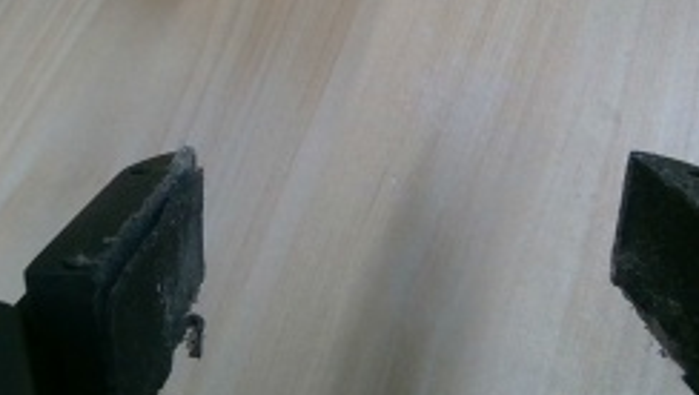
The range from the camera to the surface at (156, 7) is 18.7 cm.
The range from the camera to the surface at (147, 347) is 7.9 cm.
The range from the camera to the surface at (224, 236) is 17.1 cm.
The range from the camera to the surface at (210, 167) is 17.5 cm.
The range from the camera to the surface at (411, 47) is 18.3 cm.
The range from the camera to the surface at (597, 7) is 18.6 cm.
